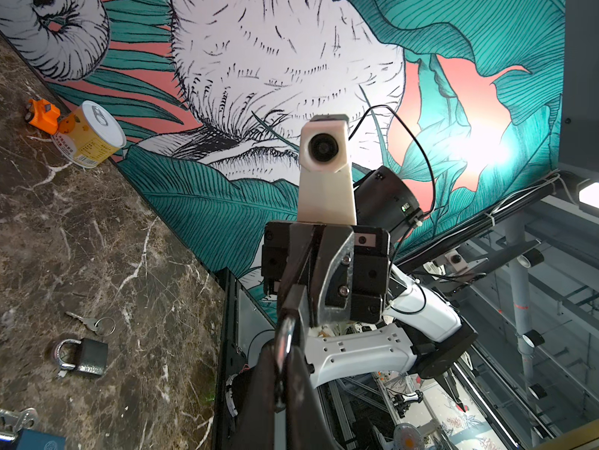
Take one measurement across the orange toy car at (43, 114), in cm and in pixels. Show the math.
True span ≈ 3.8 cm
Edge pixels: (37, 128), (49, 102)
Apparent span = √((49 - 37)² + (128 - 102)²) = 29 px
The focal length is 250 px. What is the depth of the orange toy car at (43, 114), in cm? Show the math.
Distance from the camera = focal length · true span / apparent span = 250 · 3.8 / 29 = 32.8 cm
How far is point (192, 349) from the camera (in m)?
0.420
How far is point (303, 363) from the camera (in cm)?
8.2
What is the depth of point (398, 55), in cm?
53.0
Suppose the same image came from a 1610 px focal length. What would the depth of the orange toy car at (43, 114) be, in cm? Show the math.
Distance from the camera = focal length · true span / apparent span = 1610 · 3.8 / 29 = 211.0 cm
